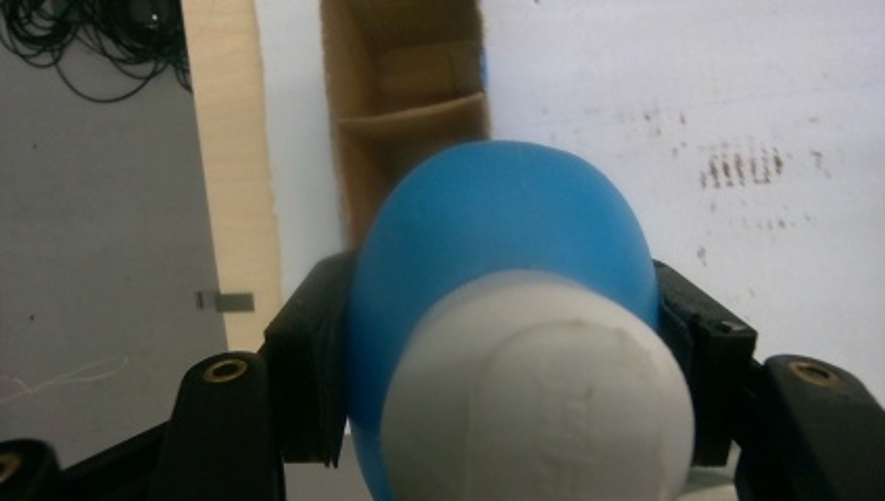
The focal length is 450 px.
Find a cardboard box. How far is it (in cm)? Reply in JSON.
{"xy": [401, 44], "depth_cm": 42.7}
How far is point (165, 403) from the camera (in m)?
1.23
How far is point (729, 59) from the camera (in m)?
0.41
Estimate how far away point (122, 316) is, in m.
1.22
